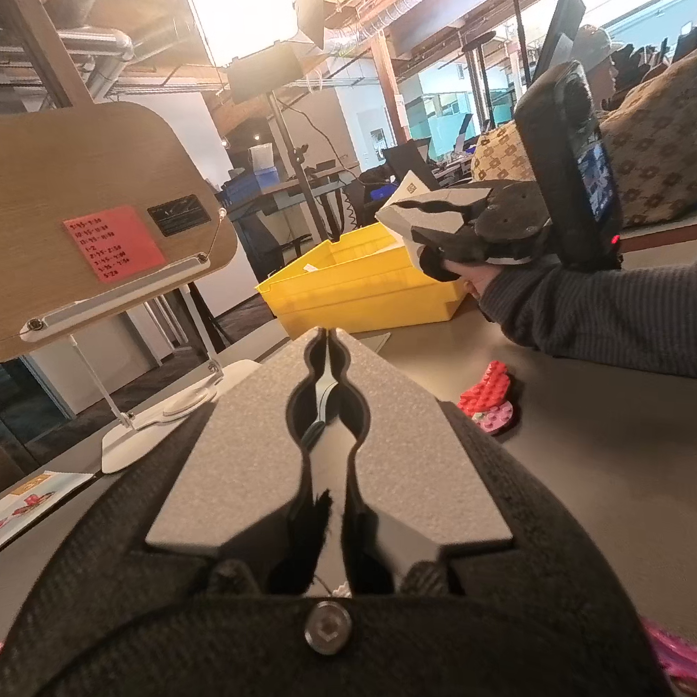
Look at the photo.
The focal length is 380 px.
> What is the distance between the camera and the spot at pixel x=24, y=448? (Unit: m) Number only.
2.900
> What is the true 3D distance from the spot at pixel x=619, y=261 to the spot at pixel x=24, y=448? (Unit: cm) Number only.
395.0
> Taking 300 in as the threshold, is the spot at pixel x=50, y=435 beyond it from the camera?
No
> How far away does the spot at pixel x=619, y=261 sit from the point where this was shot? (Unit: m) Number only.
0.271
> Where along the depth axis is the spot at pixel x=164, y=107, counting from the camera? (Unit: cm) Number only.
498.6
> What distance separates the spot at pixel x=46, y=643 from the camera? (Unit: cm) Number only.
4.8
